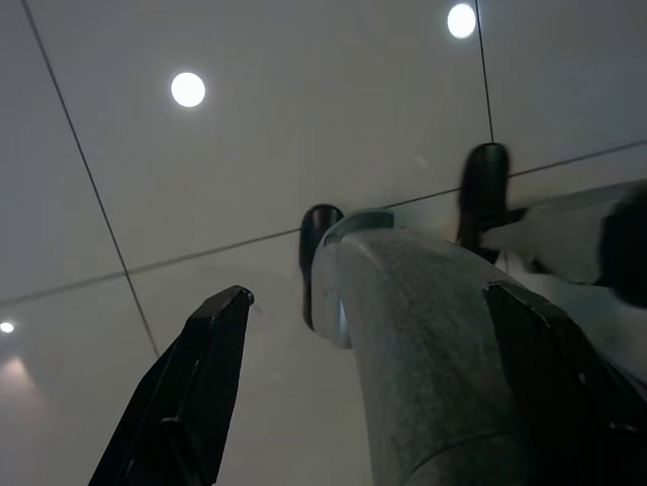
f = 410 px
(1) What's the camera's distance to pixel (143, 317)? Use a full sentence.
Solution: As far as I can tell, pixel (143, 317) is 59.9 cm from the camera.
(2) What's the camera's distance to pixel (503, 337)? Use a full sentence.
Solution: As far as I can tell, pixel (503, 337) is 9.9 cm from the camera.
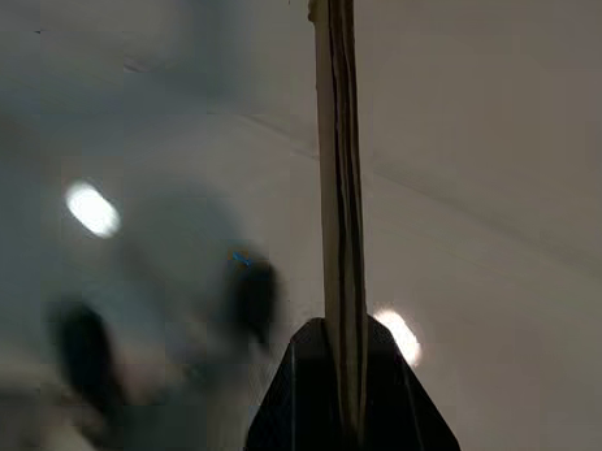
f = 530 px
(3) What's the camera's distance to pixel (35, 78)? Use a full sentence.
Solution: As far as I can tell, pixel (35, 78) is 83.8 cm from the camera.
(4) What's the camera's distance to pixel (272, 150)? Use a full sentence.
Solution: As far as I can tell, pixel (272, 150) is 70.9 cm from the camera.
